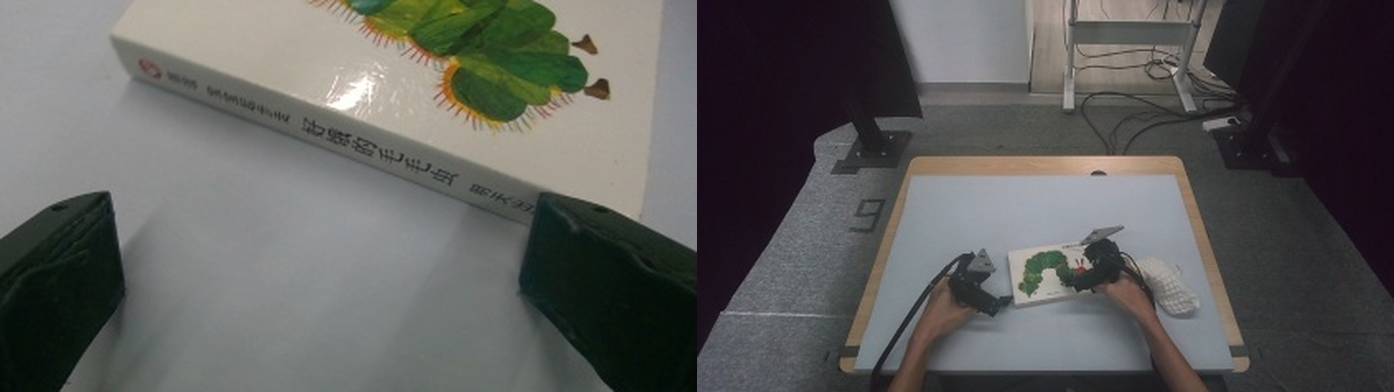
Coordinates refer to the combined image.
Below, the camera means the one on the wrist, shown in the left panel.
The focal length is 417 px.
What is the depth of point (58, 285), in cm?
6.5
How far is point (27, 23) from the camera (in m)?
0.127
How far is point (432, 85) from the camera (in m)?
0.098
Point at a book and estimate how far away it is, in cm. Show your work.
Location: (427, 77)
Edges: (204, 104), (653, 104)
Span in pixels = 653 - 204 = 449 px
Physical span ≈ 11.0 cm
Depth = focal length × physical span / span in pixels = 417 × 11.0 / 449 = 10.2 cm
